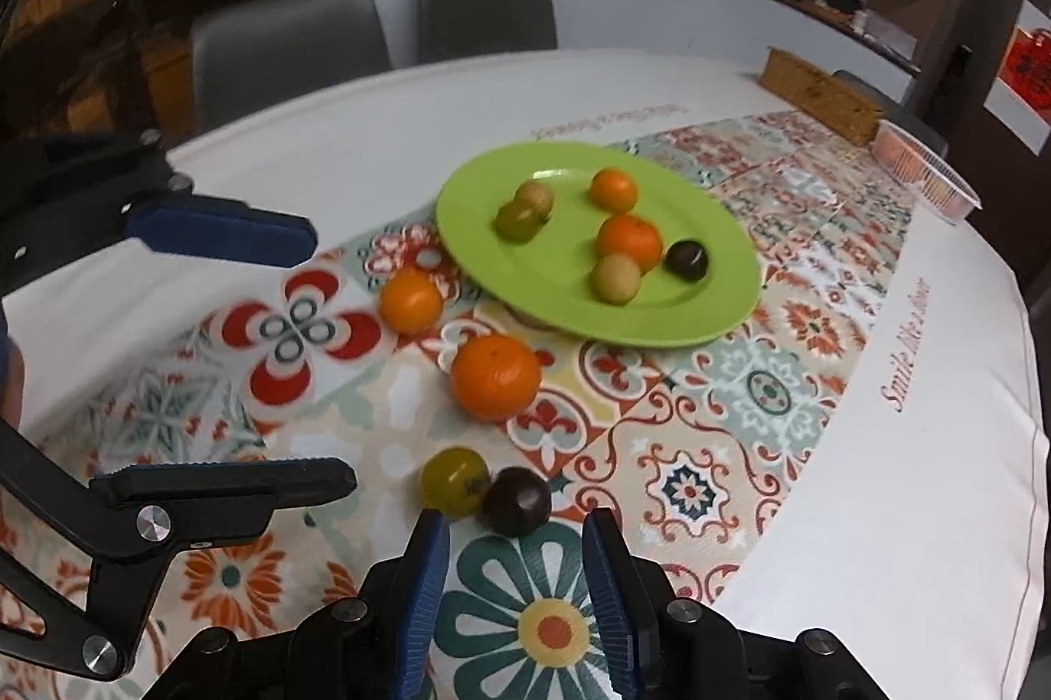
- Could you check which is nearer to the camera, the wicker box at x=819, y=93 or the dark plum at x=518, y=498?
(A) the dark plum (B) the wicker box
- (A) the dark plum
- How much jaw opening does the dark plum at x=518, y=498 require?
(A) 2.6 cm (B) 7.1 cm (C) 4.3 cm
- (A) 2.6 cm
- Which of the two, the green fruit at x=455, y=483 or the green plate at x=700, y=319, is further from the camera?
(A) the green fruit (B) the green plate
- (B) the green plate
